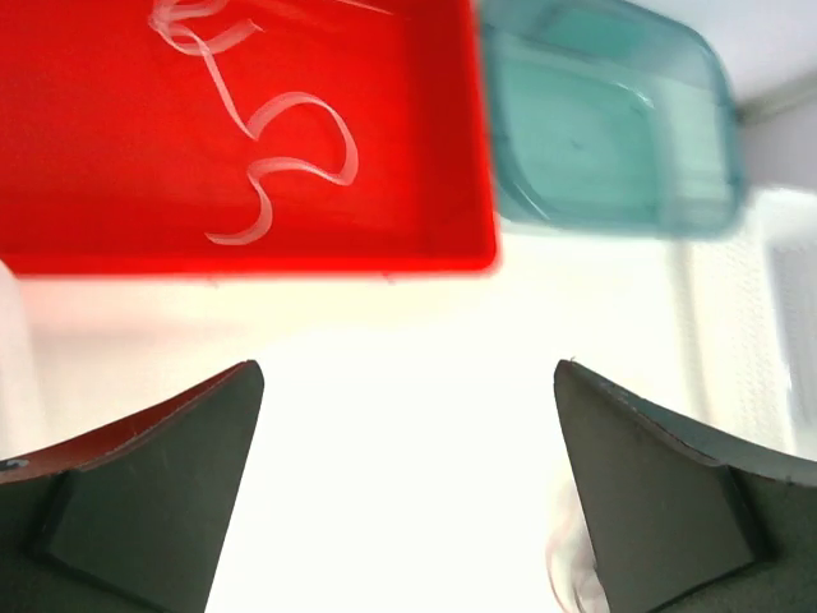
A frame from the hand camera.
[request] Current distance from fingertips to the red tray at (141, 127)?
[reply] 0.329 metres.
